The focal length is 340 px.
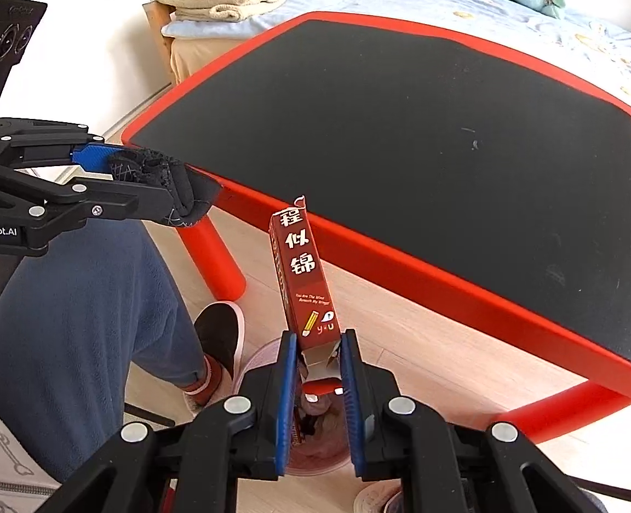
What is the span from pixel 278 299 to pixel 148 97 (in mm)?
1326

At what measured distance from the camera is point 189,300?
795mm

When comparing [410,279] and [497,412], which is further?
[497,412]

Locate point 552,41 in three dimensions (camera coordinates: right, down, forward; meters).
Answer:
(0.696, -0.634, 0.653)

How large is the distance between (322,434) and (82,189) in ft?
1.932

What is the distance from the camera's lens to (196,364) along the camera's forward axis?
46.3 cm

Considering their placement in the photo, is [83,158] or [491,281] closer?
[83,158]

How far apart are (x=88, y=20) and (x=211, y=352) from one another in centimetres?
142.3

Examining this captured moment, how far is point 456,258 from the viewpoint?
23.3 cm

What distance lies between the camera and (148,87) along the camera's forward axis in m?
1.371

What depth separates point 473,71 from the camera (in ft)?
1.292

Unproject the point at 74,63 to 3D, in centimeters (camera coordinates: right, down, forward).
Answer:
(-102.1, -81.7, 97.8)

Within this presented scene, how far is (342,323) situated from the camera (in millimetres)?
715

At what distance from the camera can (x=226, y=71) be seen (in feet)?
1.474

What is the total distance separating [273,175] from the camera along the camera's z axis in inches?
11.85

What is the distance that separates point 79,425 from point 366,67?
1.717ft

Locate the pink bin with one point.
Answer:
(260,359)

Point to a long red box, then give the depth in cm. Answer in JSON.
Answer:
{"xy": [302, 280], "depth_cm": 13.6}

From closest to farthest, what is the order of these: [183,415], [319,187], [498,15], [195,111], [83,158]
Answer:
[83,158]
[319,187]
[195,111]
[183,415]
[498,15]
